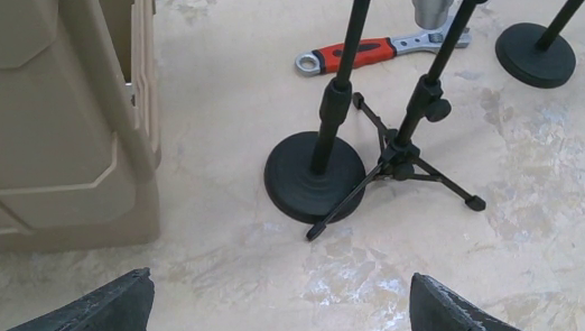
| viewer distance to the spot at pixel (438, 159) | 22 inches |
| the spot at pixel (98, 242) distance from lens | 17 inches |
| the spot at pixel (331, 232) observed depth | 19 inches |
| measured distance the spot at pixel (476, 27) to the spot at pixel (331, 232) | 16 inches |
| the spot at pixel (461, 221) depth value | 20 inches |
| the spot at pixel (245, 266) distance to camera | 18 inches |
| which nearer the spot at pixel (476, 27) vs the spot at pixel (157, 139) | the spot at pixel (157, 139) |
